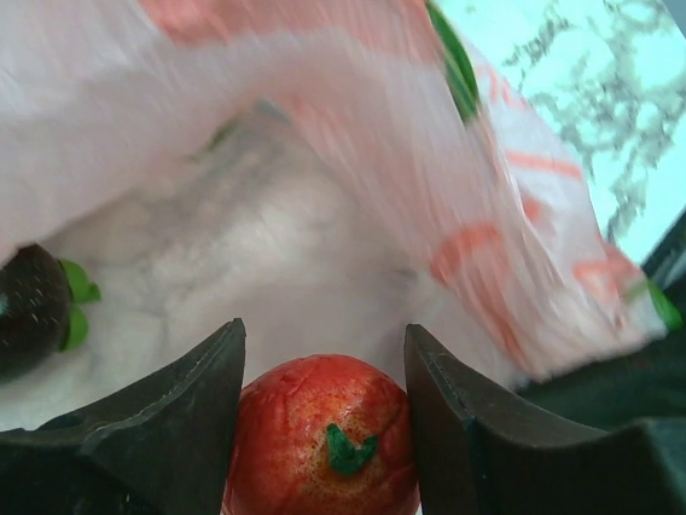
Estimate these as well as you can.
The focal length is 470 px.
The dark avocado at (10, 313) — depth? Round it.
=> Roughly 0.17 m from the viewpoint.
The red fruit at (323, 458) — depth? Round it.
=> Roughly 0.11 m from the viewpoint.
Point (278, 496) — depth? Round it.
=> Roughly 0.11 m from the viewpoint.
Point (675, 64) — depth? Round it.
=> Roughly 0.48 m from the viewpoint.
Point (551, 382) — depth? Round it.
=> Roughly 0.13 m from the viewpoint.
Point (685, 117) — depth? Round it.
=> Roughly 0.47 m from the viewpoint.
